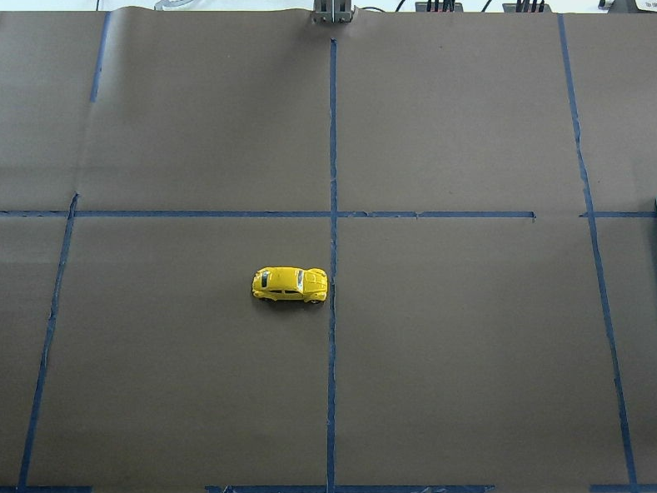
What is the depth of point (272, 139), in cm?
94.5
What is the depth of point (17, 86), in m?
0.978
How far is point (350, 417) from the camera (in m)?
0.789
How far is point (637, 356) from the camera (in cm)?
82.3
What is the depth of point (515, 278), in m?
0.865
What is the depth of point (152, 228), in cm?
88.9
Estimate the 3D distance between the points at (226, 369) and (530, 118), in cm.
63.4
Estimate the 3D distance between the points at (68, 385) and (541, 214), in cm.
73.3
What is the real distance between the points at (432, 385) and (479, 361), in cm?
7.5
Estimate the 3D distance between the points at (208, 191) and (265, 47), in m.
0.299
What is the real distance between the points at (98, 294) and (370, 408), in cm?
42.7
